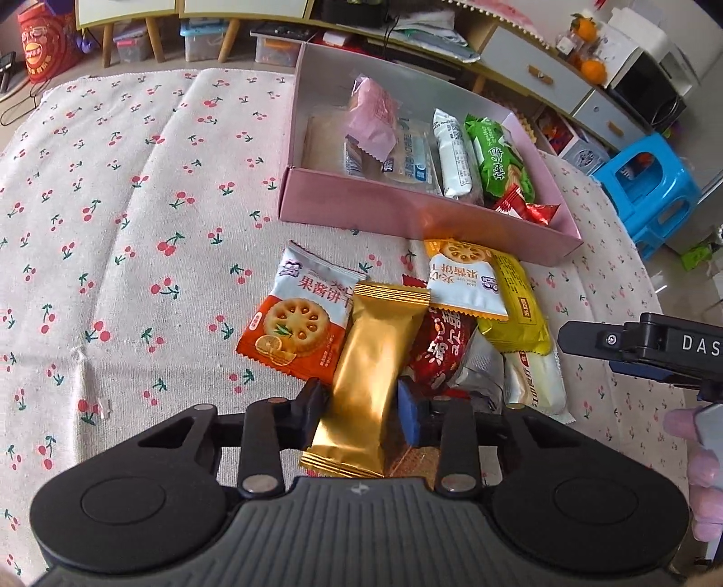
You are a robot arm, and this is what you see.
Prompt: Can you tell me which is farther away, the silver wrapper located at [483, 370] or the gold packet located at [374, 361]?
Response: The silver wrapper.

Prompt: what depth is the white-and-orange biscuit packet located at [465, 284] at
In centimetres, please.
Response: 18.5 centimetres.

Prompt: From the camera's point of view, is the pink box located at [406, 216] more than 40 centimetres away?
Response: No.

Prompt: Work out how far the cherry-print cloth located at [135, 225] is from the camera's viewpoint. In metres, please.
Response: 0.171 metres.

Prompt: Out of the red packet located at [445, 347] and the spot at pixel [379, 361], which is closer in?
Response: The spot at pixel [379, 361].

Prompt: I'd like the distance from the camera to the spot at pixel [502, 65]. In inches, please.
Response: 31.9 inches.

